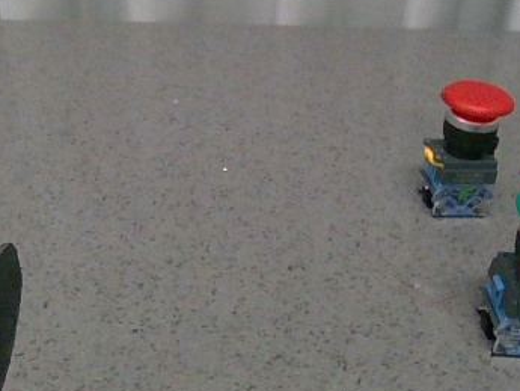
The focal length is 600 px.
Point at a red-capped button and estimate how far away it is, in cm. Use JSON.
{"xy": [480, 103], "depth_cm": 33.0}
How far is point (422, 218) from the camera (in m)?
0.36
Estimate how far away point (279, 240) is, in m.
0.34
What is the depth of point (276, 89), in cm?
51.6
